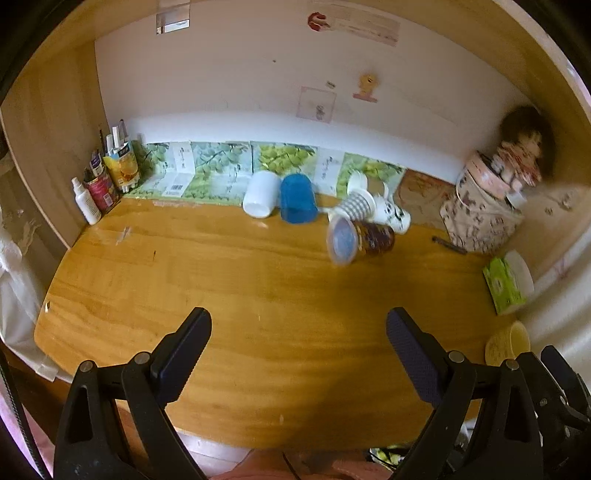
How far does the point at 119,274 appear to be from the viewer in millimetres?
338

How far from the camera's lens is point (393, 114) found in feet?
1.248

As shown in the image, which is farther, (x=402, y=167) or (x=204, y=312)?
(x=402, y=167)

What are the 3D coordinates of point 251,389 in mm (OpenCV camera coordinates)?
(-62, 198, 266)

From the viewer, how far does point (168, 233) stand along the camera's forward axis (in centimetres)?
41.2

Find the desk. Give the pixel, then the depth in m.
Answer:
[259, 295], 0.357 m

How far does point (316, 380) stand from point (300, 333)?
77mm

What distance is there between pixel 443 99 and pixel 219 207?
0.544 m

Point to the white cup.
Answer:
[261, 198]

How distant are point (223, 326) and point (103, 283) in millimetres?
269

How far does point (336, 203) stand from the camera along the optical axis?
0.516 m

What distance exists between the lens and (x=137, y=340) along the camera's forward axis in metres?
0.276

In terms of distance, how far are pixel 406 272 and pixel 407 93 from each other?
36.6 cm

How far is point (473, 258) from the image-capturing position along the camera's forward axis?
46.4 cm

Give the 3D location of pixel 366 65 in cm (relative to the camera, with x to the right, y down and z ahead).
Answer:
(13.0, -33.8, 30.9)

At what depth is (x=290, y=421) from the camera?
9.56 inches

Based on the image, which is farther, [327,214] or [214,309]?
[327,214]

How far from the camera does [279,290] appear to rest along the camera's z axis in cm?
36.7

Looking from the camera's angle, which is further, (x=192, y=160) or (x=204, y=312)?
(x=192, y=160)
